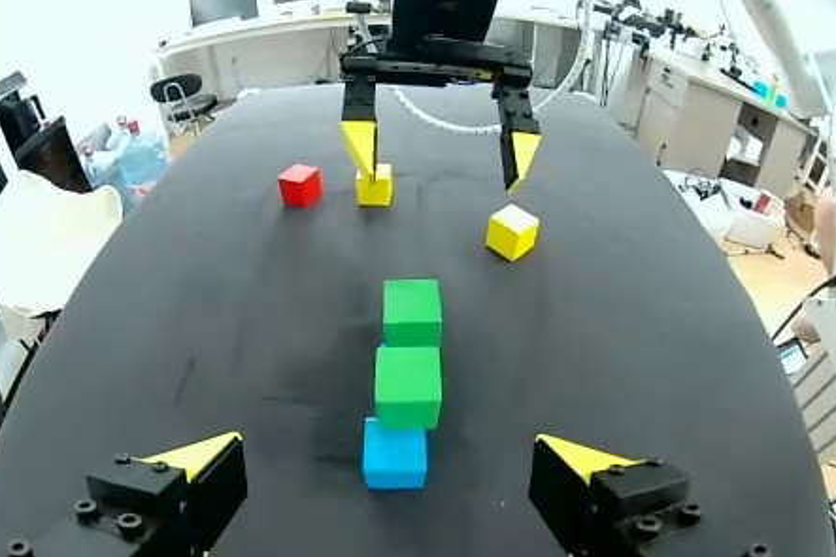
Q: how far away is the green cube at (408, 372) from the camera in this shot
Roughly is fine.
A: 18 centimeters
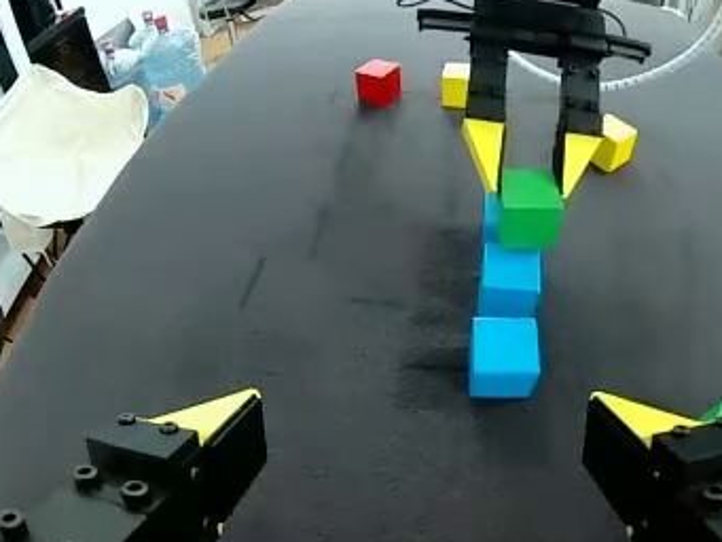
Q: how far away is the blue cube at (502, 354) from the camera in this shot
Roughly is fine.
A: 20 centimeters
